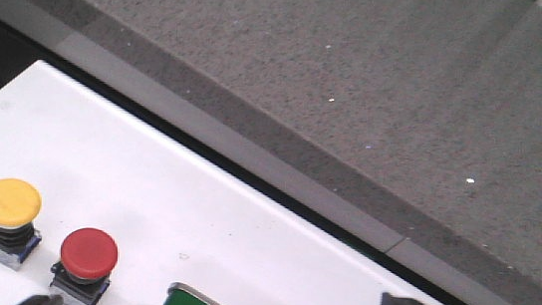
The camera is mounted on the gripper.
Before the grasp: does the red button at (89,251) fit within a 0.6 inches grip aperture?
A. No B. Yes
-> A.
Straight-line distance, the red button at (89,251) to the yellow button at (9,201)?
A. 3.6 inches B. 2.5 inches C. 1.7 inches
-> B.
What's the range from the camera to the yellow button at (9,201)?
A. 13.1 inches B. 7.7 inches
-> A.
How far away does the red button at (89,251) sit from the point where this was shot?
A. 13.1 inches B. 42.5 inches C. 19.4 inches D. 28.8 inches
-> A.
